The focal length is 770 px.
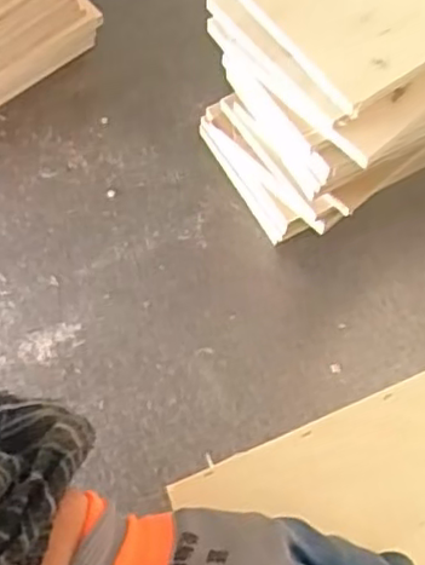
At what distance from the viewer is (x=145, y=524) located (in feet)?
1.149

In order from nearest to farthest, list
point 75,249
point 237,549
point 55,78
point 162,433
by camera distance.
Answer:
point 237,549, point 162,433, point 75,249, point 55,78

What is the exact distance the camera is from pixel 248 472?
380mm

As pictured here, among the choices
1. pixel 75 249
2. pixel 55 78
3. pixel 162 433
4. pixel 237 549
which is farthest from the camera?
pixel 55 78

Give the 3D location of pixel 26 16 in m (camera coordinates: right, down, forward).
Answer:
(-0.132, -0.189, 0.549)

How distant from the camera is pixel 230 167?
0.566 meters

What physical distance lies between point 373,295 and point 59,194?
9.92 inches

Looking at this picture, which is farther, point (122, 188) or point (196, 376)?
point (122, 188)

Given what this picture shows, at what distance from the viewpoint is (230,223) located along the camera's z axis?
0.582m

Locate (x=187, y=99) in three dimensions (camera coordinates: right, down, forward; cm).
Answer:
(-2.1, -15.0, 63.2)

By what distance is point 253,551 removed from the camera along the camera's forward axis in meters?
0.325

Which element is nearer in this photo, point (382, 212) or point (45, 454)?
point (45, 454)

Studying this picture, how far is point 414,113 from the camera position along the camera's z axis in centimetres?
44.0

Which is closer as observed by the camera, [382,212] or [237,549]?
[237,549]

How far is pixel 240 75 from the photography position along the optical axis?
19.80 inches

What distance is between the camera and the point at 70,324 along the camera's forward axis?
1.801ft

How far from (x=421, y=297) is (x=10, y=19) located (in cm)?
35.4

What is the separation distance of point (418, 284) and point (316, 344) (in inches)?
3.60

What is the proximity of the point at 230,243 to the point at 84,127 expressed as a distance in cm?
15.6

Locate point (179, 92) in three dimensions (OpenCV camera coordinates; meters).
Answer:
(-0.027, -0.158, 0.637)

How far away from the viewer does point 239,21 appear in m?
0.465

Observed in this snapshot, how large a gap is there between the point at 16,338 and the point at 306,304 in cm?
20.9

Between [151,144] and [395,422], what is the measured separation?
0.320m
